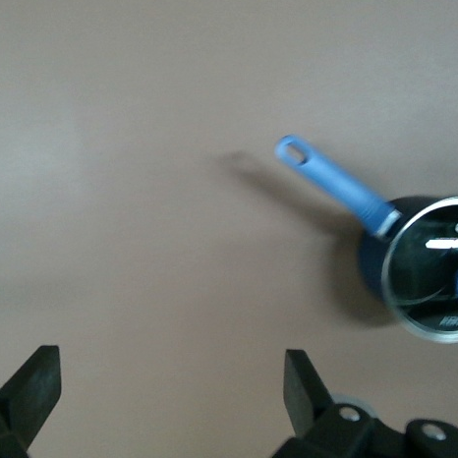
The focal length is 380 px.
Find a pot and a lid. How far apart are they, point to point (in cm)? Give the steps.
Pot: at (432, 254), depth ~ 46.2 cm
Lid: at (417, 280), depth ~ 47.7 cm
Gap across the image ~ 3.6 cm
Depth gap = 47.7 - 46.2 = 1.5 cm
Distance = sqrt(gap across the image**2 + depth gap**2) = sqrt(3.6**2 + 1.5**2) = 3.9 cm
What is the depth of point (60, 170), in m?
0.494
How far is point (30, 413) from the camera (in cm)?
12.5
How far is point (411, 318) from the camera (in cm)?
46.0
